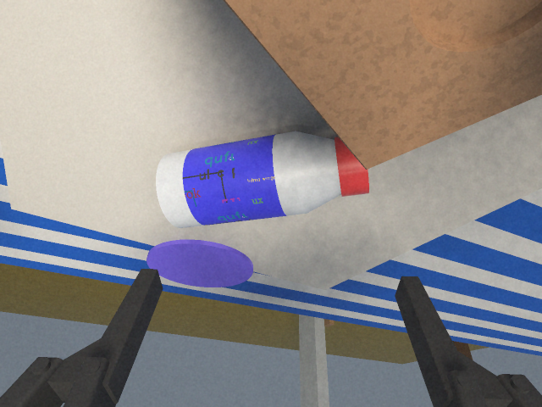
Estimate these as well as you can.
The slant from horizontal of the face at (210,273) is 0 degrees.
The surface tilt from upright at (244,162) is 17 degrees.
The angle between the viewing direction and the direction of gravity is 55 degrees.
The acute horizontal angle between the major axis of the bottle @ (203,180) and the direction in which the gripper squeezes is 14 degrees.
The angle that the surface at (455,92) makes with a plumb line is 90 degrees.
